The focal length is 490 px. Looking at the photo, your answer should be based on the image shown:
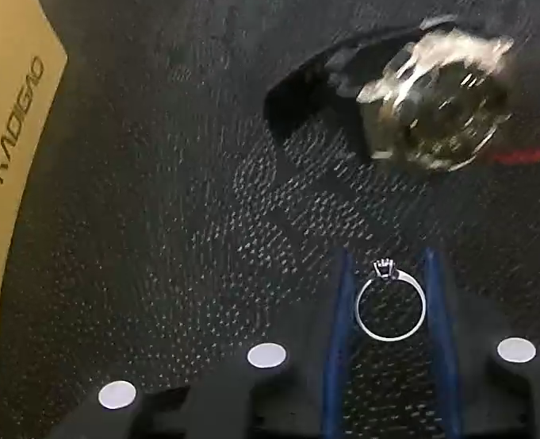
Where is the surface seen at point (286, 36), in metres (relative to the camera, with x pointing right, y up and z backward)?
(0.006, 0.085, -0.217)

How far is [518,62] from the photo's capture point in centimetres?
17.5

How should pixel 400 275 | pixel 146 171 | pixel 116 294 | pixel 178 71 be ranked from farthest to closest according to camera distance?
pixel 178 71, pixel 146 171, pixel 116 294, pixel 400 275

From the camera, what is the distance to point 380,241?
15.2 centimetres

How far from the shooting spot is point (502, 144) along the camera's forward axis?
15.8 cm

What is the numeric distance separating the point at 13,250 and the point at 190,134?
9.4 cm

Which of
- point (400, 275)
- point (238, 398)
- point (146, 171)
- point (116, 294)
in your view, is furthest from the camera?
point (146, 171)

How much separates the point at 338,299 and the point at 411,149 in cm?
6.3

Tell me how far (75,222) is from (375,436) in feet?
0.45

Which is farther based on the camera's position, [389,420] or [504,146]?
[504,146]

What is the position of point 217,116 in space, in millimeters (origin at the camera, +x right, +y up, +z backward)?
(-22, 42, -199)

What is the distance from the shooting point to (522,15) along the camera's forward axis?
18.9cm

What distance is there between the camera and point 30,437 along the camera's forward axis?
0.14 meters

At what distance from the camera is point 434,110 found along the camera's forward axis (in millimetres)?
137

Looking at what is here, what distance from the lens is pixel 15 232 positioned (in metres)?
0.20

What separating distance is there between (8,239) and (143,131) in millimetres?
78

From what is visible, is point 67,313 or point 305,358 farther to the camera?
point 67,313

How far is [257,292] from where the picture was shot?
0.506 ft

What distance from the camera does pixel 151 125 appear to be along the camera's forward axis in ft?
0.68

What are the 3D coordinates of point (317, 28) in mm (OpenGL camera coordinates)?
(20, 89, -215)

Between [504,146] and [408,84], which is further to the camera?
[504,146]

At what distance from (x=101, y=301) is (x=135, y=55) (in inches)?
5.27

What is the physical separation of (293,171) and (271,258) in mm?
35
